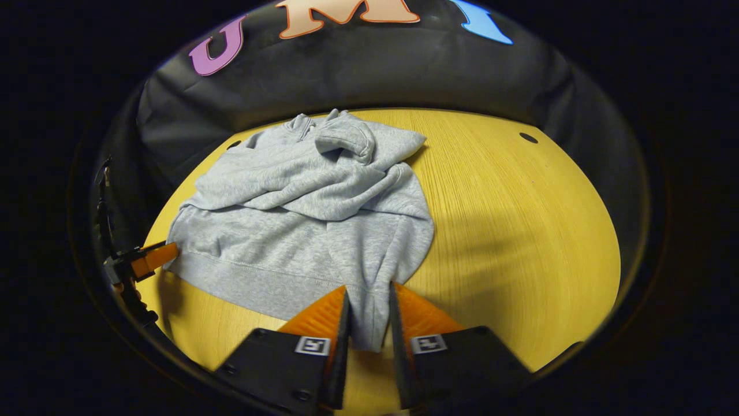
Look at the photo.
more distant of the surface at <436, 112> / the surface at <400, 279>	surface at <436, 112>
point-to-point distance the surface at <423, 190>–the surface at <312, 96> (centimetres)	47
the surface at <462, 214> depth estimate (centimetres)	19
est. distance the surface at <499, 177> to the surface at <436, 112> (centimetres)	30
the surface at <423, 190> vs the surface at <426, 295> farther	surface at <423, 190>
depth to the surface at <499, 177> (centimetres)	22
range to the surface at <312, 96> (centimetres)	42
